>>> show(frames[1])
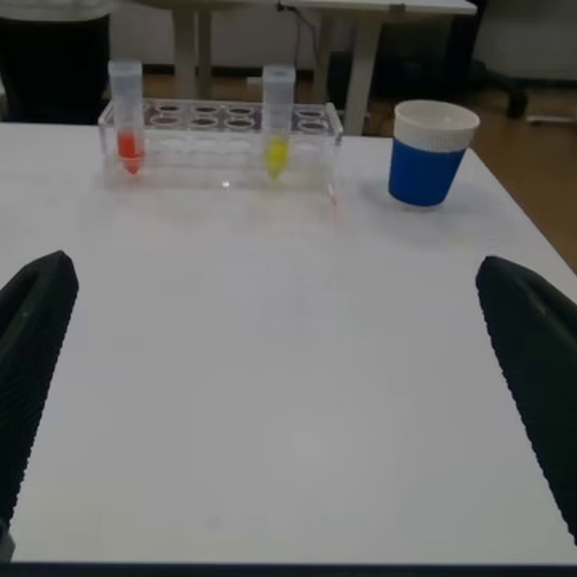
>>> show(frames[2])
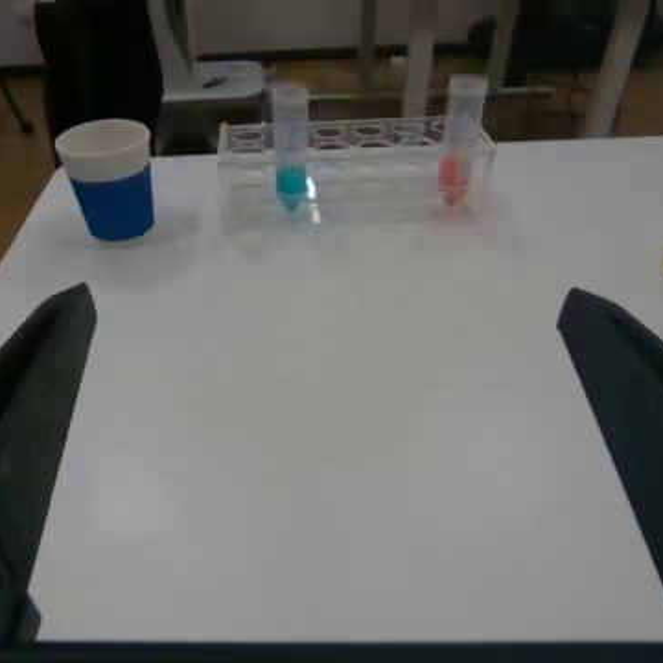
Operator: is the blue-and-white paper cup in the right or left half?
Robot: Left.
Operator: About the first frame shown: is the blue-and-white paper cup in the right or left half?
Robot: Right.
